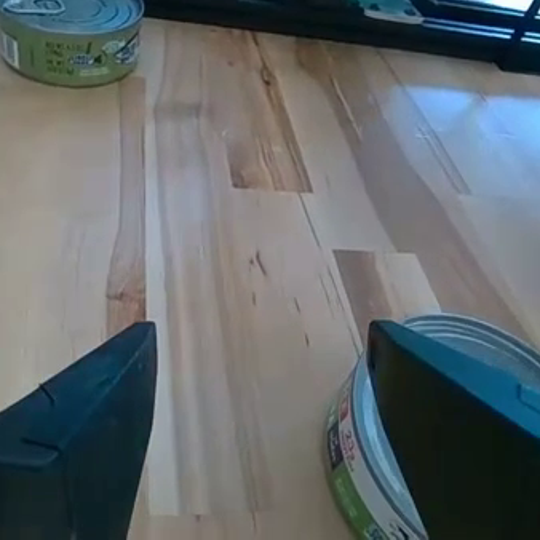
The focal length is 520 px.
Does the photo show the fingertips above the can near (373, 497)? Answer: Yes.
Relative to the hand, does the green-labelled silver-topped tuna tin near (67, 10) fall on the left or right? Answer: To grasp the green-labelled silver-topped tuna tin near (67, 10), the jaws have to slide left.
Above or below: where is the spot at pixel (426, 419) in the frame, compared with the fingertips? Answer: In the frame, the spot at pixel (426, 419) is below the fingertips.
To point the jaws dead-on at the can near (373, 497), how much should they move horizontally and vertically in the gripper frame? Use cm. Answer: The sideways and vertical offset from the gripper's axis to the can near (373, 497) is 3 cm to the right and 6 cm down.
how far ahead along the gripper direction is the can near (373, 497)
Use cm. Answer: The approach-axis offset between the TCP and the can near (373, 497) is 2 cm.
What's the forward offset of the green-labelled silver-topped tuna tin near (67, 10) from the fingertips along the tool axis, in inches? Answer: The along-axis distance from the fingertips to the green-labelled silver-topped tuna tin near (67, 10) works out to 9 in.
